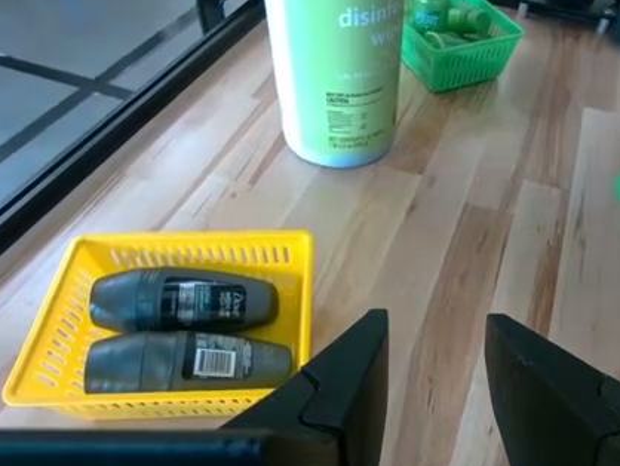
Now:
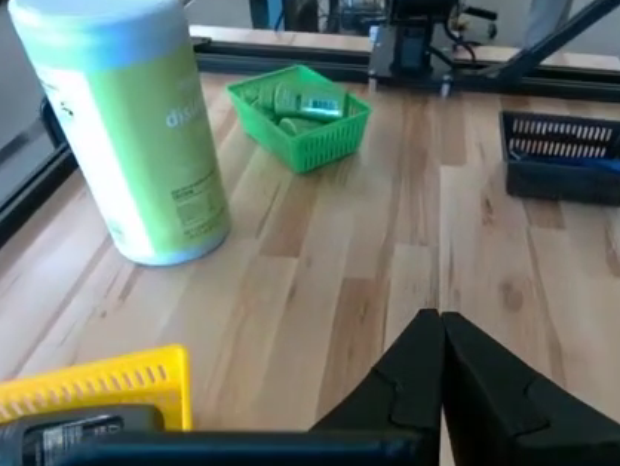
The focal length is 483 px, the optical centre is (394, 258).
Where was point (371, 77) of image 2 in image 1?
[523, 2]
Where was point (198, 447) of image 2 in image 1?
on the gripper
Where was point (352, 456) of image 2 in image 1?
on the gripper
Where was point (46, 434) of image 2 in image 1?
[182, 286]
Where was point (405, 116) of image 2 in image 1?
[553, 49]
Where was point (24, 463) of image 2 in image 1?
[162, 307]
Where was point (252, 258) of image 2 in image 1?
[377, 168]
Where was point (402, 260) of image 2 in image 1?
[529, 197]
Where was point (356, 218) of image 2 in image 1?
[486, 147]
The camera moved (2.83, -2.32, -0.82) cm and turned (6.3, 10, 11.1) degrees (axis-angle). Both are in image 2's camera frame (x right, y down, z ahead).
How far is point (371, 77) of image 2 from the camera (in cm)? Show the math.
In image 1: (523, 2)
Lens distortion: small
With the camera's turn undone = (523, 2) rotated by (-6.3, -10, -11.1) degrees = (390, 60)
Shift in x = 390 - 371 = 19 px
Pixels from centre = 390 - 394 = -4 px
Depth = (focal length * move right - pixels from centre * move ahead) / shift = (483 * 2.83 - (-4) * (-0.82)) / 19 = (1366.89 - 3.28) / 19 = 1363.61 / 19 = 71.8 cm
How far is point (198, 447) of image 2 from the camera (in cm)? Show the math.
In image 1: it moves with the camera, so can't triangulate
Depth by eye: about 3.5 cm
